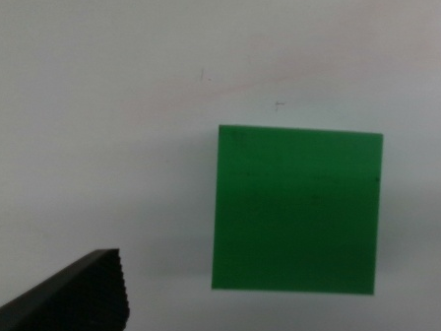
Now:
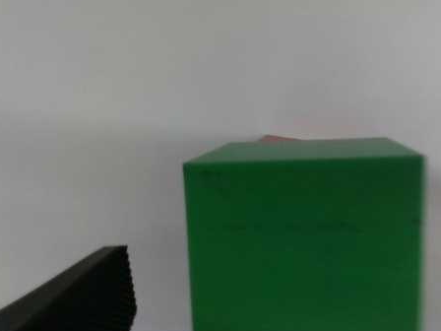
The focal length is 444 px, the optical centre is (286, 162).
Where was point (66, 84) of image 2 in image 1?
out of view
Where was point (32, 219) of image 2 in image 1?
out of view
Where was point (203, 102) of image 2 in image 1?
out of view
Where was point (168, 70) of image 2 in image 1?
out of view
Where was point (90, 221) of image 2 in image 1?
out of view
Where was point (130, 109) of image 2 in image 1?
out of view
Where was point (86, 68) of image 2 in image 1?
out of view
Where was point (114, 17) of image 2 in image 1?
out of view
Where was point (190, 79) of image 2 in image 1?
out of view
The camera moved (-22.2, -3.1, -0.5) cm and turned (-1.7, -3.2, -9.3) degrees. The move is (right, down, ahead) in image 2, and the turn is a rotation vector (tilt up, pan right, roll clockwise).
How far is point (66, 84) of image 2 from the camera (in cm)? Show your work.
In image 1: out of view, so can't triangulate
Depth by eye ≈ 17.9 cm
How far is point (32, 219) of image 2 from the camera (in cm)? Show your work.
In image 1: out of view, so can't triangulate
Depth by eye ≈ 18.4 cm
